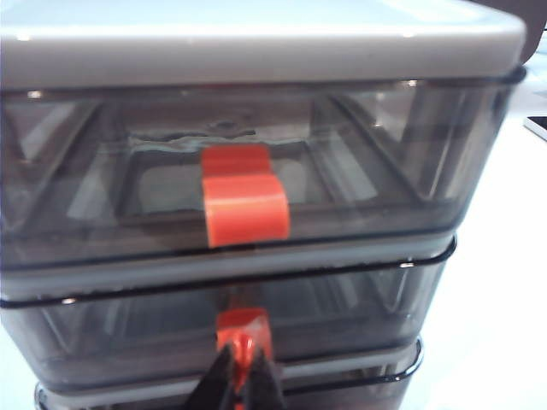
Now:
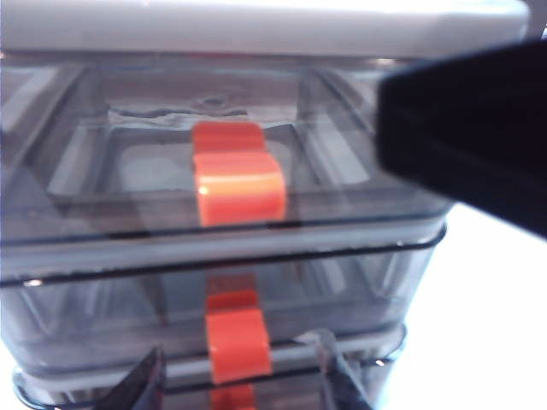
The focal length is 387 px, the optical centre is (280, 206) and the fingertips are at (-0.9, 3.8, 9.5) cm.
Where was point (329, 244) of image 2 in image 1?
[343, 260]
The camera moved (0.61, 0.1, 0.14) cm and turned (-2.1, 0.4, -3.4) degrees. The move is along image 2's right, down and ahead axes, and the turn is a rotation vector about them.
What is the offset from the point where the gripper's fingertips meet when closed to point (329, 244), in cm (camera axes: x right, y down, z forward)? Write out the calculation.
Match in image 1: (343, 260)
Lens distortion: small
With the camera's turn undone = (343, 260) rotated by (2.1, -0.4, 3.4) degrees = (337, 249)
Disparity in x = 337 - 329 = 8 px, too small to triangulate
Estimated depth ≈ 11.0 cm
Right of the camera = (x - centre x) × depth / focal length = (329 - 280) × 11.0 / 387 = 1.4 cm
Down from the camera = (y - centre y) × depth / focal length = (244 - 206) × 11.0 / 387 = 1.1 cm
From the fingertips = (right, down, depth) - fingertips = (1.4, 1.1, 11.0) - (-0.9, 3.8, 9.5) = (2.3, -2.7, 1.5) cm
Between the fingers? no
